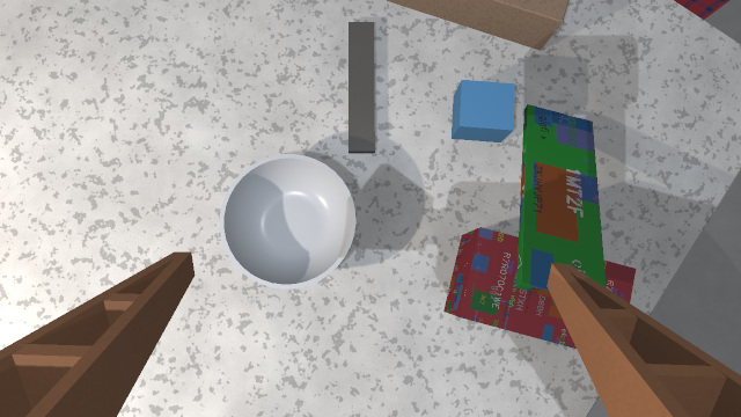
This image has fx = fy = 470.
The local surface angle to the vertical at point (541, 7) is 89°.
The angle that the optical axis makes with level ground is 81°.
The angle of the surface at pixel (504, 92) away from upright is 90°.
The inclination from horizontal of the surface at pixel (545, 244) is 27°.
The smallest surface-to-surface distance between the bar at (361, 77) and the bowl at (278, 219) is 2.9 cm.
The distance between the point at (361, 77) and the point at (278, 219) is 12.8 cm.
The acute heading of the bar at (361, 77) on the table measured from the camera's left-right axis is 90°.
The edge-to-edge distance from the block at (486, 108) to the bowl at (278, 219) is 9.2 cm.
